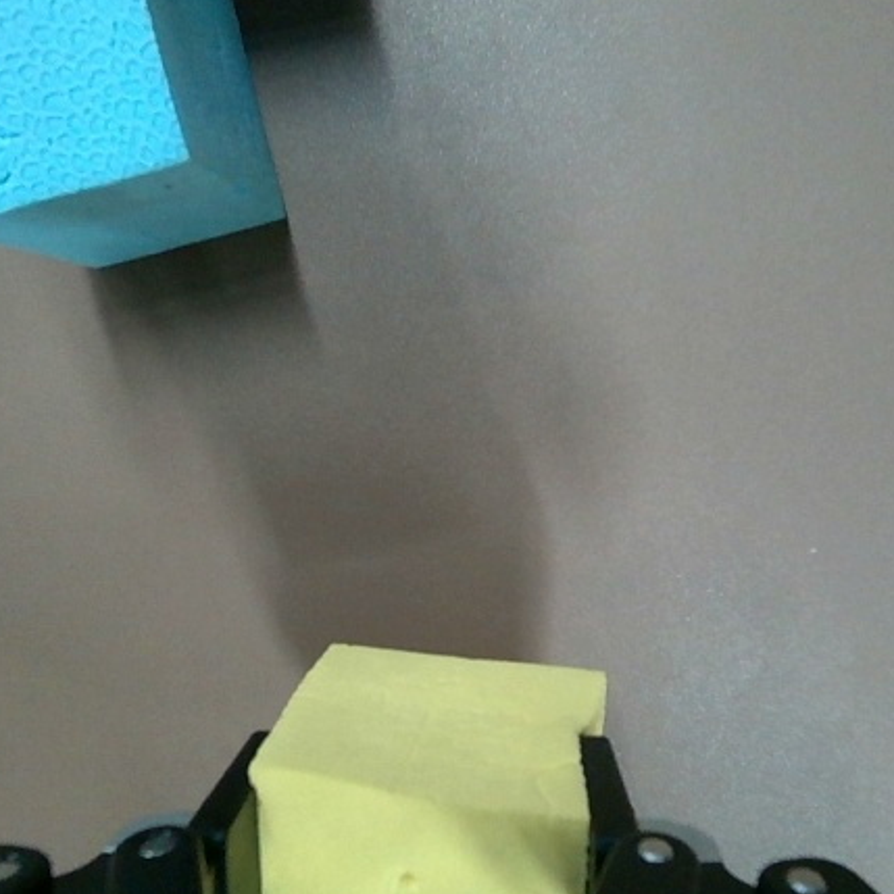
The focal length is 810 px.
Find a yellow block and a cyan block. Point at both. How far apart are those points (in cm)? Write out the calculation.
Yellow block: at (419, 780), depth ≈ 12.9 cm
Cyan block: at (82, 121), depth ≈ 16.2 cm
Offset across the image ≈ 14.1 cm
Depth offset = 16.2 − 12.9 = 3.3 cm
Straight-line distance = √(offset across the image² + depth offset²) = √(14.1² + 3.3²) = 14.5 cm
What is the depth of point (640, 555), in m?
0.226
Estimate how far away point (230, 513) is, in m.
0.236
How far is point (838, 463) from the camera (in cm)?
21.7
